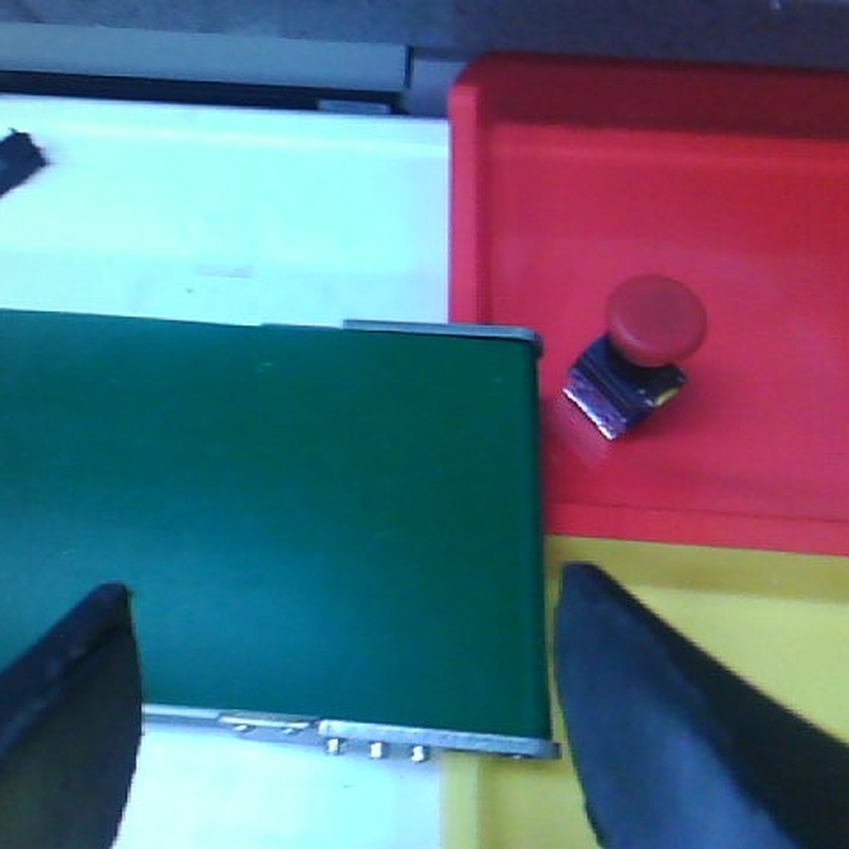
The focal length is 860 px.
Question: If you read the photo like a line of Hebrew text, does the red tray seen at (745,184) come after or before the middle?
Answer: before

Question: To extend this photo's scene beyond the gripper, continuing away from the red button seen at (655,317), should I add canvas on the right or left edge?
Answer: left

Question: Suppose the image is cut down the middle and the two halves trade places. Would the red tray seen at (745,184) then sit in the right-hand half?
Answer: no

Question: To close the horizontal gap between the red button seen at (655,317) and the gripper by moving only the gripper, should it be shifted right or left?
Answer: right

